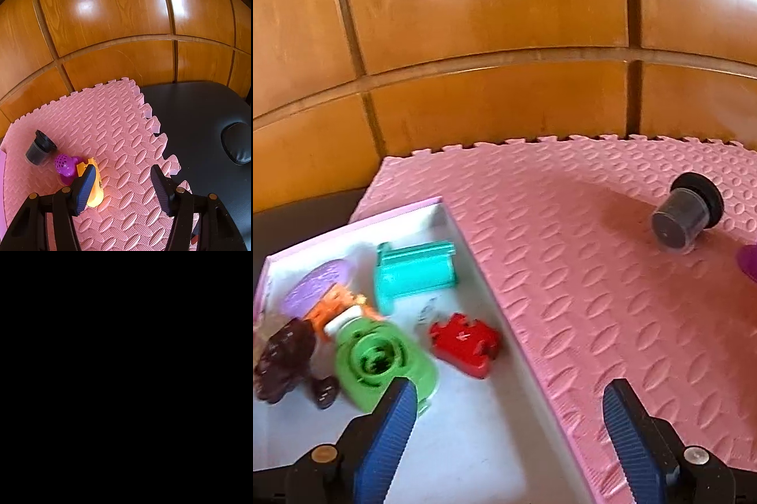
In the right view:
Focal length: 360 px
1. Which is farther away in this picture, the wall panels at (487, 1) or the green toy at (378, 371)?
It's the wall panels.
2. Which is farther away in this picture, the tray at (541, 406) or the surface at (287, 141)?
It's the surface at (287, 141).
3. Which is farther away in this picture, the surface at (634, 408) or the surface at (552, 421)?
It's the surface at (552, 421).
